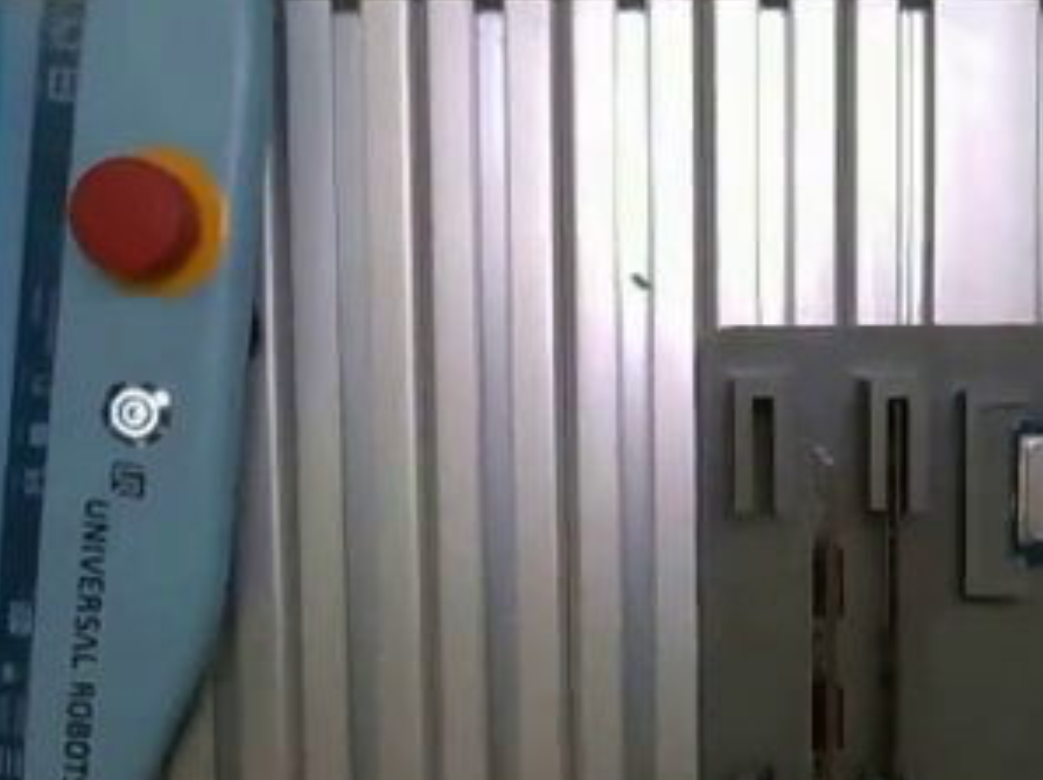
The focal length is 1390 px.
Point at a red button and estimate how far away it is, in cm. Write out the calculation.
Position in the image: (134, 218)
Edge pixels: (103, 266), (167, 170)
Size in the image = sqrt((167 - 103)^2 + (266 - 170)^2) = 115 px
Actual size ≈ 2.8 cm
Distance from the camera = focal length * actual size / size in the image = 1390 * 2.8 / 115 = 33.8 cm
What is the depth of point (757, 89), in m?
0.39
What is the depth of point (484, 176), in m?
0.39
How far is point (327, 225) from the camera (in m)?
0.39
